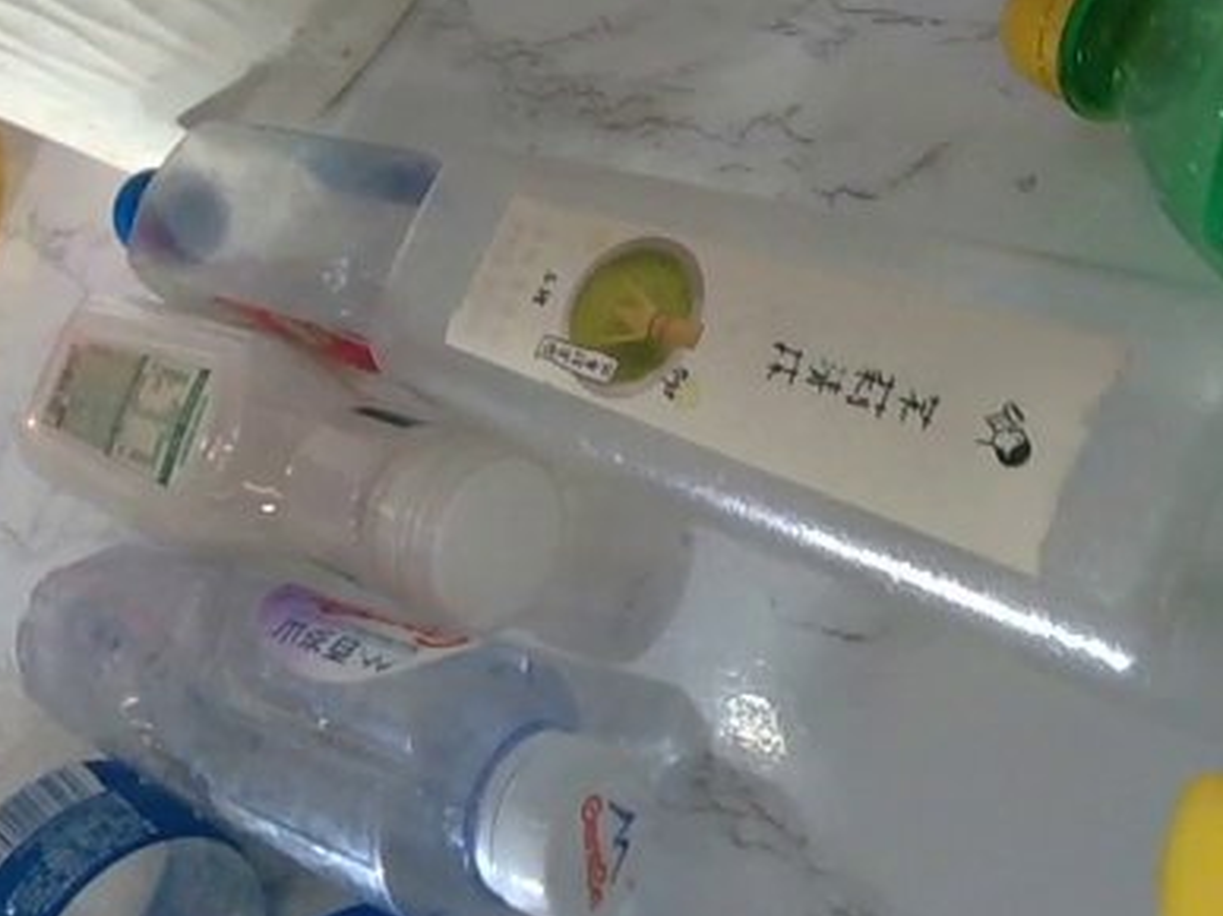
A gripper closing on the white cap seen at (x=567, y=803) needs an opening of about 0.029 m.
The white cap seen at (x=567, y=803) lies at roughly 0.214 m from the camera.
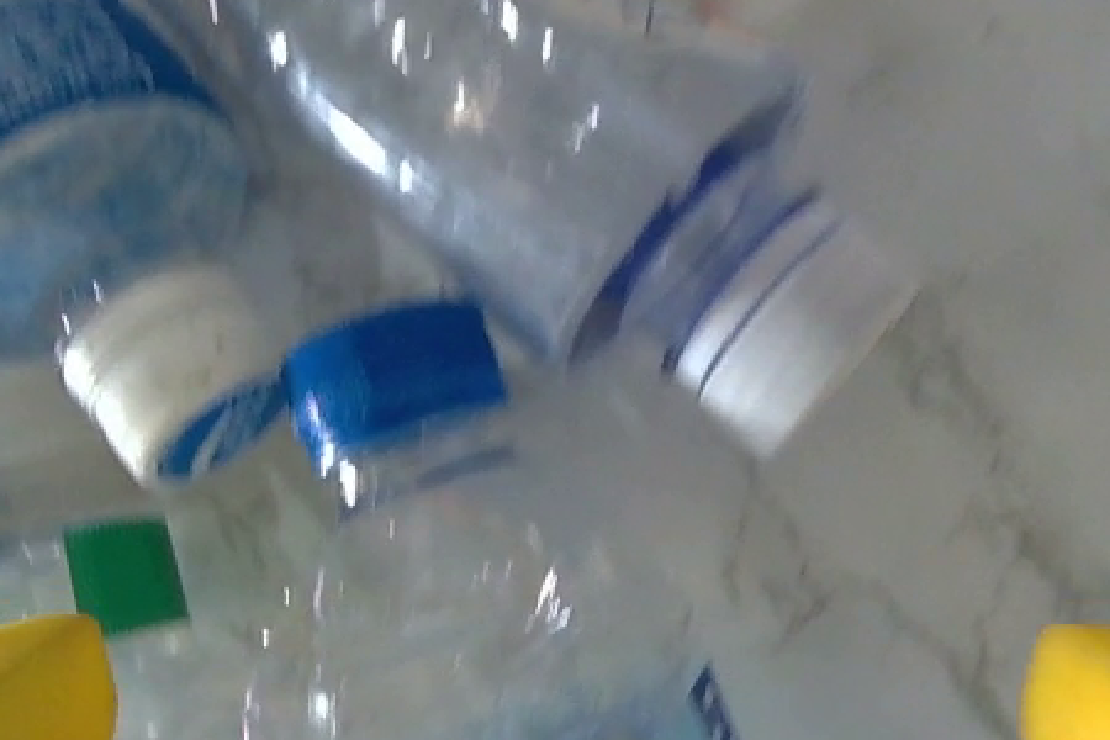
The blue-labelled bottle seen at (x=23, y=166) lies at roughly 0.140 m from the camera.
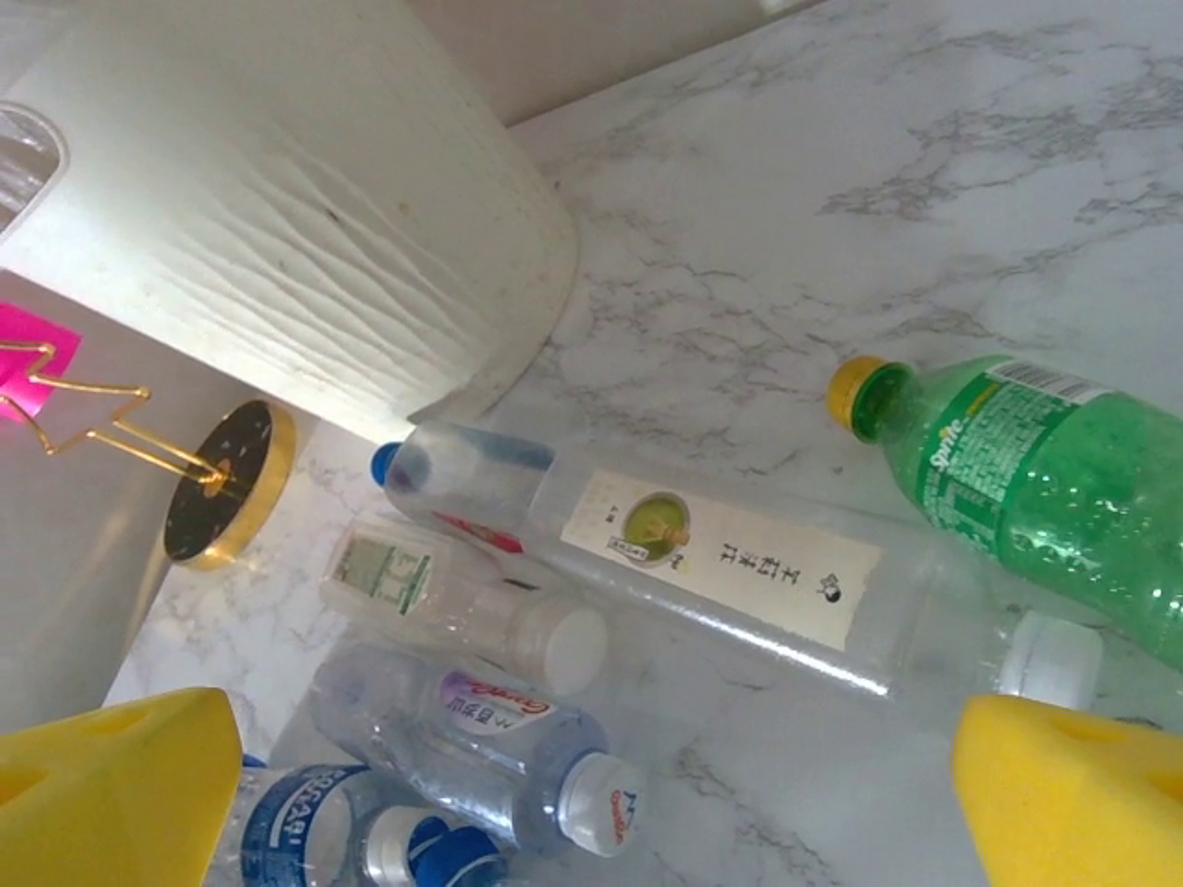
The green bottle lies at roughly 0.194 m from the camera.
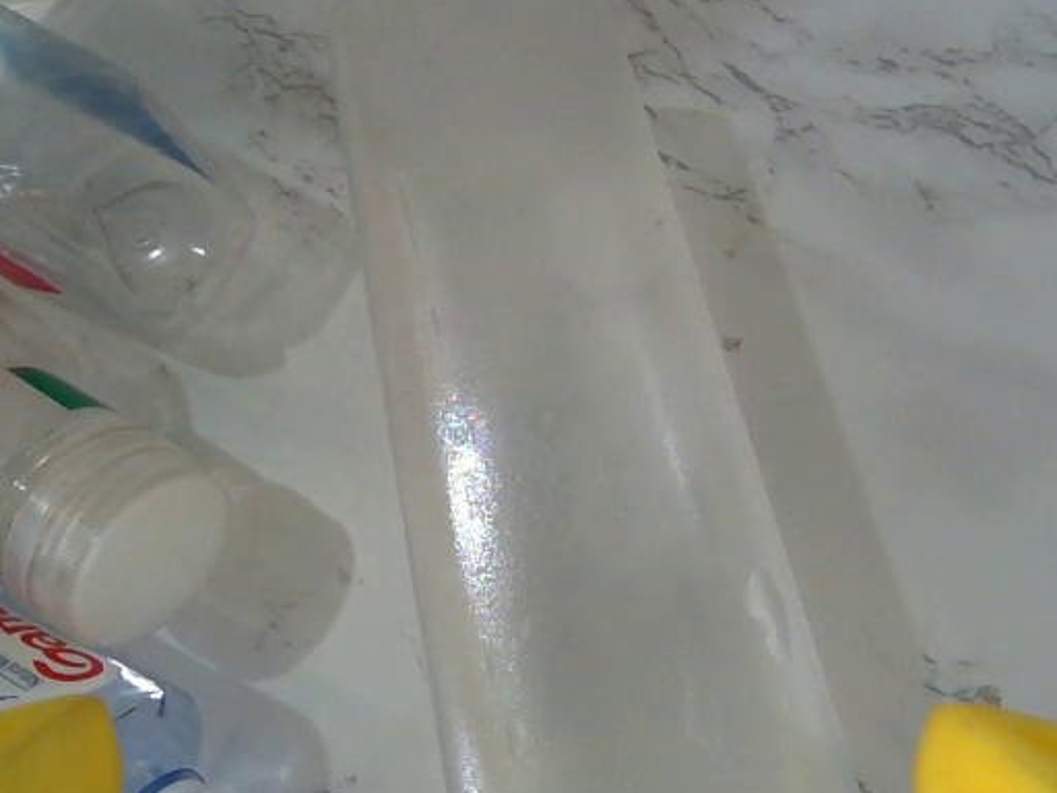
The white cap seen at (x=120, y=521) lies at roughly 0.144 m from the camera.
